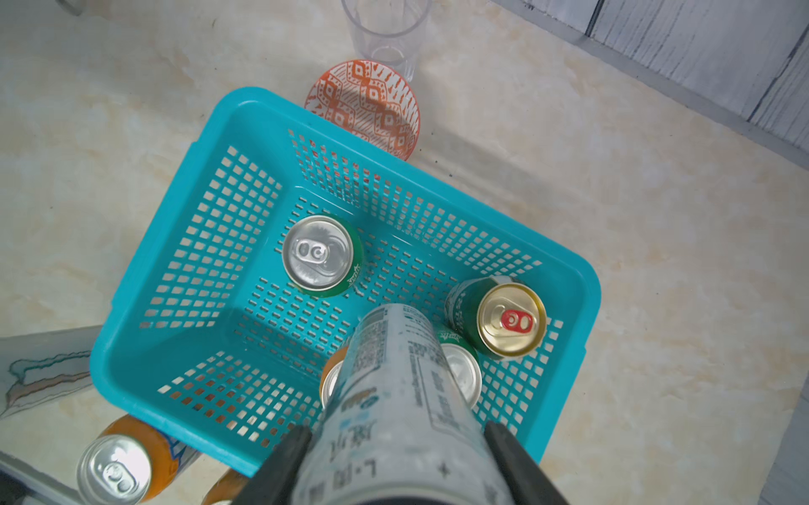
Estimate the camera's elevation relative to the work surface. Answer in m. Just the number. 0.334
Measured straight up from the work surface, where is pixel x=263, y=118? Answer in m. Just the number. 0.094
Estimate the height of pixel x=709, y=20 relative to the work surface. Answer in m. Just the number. 0.057
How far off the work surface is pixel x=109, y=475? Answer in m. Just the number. 0.117
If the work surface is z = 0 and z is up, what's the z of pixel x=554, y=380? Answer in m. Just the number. 0.104
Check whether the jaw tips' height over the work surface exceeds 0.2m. yes
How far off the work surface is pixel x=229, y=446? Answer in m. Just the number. 0.108
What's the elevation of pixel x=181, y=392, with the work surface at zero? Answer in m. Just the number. 0.090
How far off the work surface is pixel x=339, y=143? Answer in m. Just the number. 0.103
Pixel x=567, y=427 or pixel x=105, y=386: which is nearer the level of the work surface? pixel x=567, y=427
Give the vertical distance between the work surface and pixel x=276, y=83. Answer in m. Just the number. 0.000
